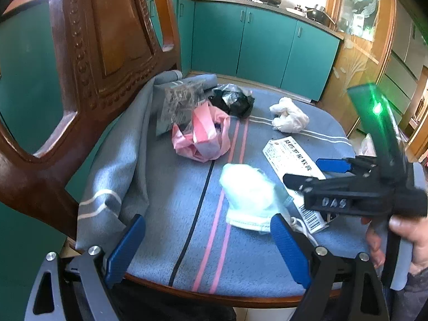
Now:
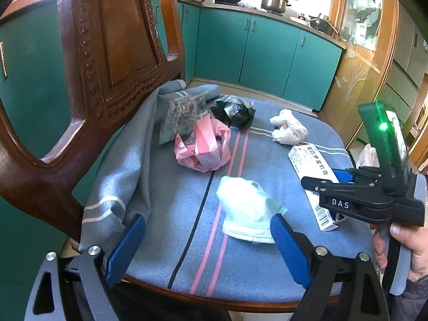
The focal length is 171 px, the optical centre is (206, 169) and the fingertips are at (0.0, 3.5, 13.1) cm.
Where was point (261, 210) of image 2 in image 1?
[269, 197]
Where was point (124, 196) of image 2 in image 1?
[119, 189]
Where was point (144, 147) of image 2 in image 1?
[140, 138]
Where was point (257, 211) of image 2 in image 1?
[265, 198]
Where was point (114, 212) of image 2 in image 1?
[109, 205]
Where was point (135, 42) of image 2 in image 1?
[129, 33]
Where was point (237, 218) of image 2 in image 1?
[243, 207]
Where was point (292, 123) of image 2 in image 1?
[293, 111]
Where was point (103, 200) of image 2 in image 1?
[97, 194]
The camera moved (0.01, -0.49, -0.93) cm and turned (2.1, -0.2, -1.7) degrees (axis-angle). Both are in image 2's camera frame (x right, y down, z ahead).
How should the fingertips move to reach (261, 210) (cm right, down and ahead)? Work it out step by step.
Match in image 1: (269, 197)
Lens distortion: small
Corrected for the turn = (269, 197) rotated by (-2.1, 0.2, 1.7) degrees = (269, 205)
Parallax in x = 269 − 261 = 8 px, too small to triangulate
Depth by eye ≈ 13.1 cm
Right of the camera ≈ 4.4 cm
Down from the camera ≈ 3.3 cm
From the fingertips = (right, down, depth) − fingertips = (4.4, 3.3, 13.1) − (0.0, 3.5, 13.1) = (4.4, -0.2, 0.0) cm
Between the fingers? maybe
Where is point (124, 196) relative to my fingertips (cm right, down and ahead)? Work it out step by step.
Match in image 1: (119, 189)
Lens distortion: too large to triangulate
Depth by eye ≈ 13.7 cm
Right of the camera ≈ -7.3 cm
Down from the camera ≈ 2.3 cm
From the fingertips = (right, down, depth) − fingertips = (-7.3, 2.3, 13.7) − (0.0, 3.5, 13.1) = (-7.3, -1.2, 0.6) cm
Between the fingers? no
